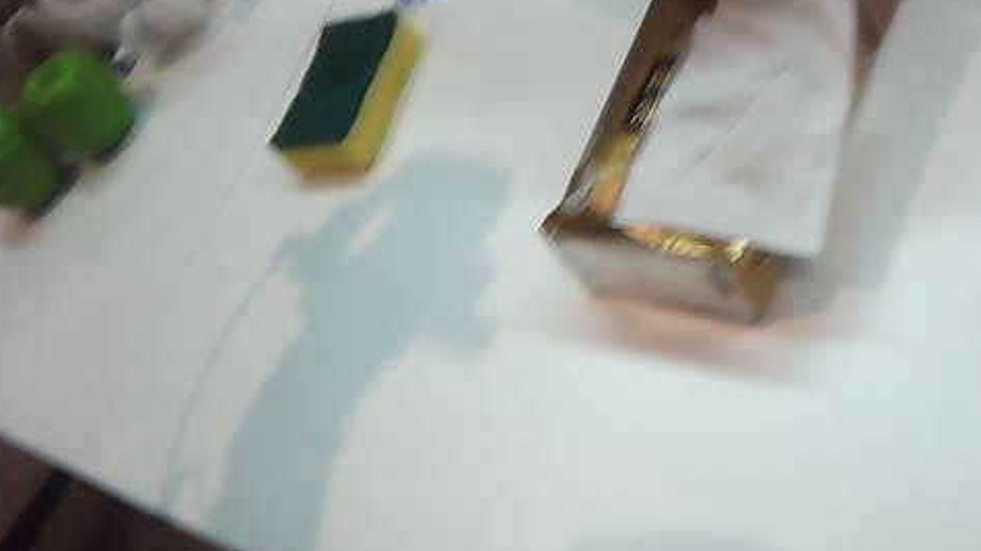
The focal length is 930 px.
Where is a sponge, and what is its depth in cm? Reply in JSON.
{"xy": [339, 114], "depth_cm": 59.9}
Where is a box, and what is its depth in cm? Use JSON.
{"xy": [724, 277], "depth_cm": 37.9}
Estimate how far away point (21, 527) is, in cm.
193.9
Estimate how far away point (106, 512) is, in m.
1.951
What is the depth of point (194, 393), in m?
0.597
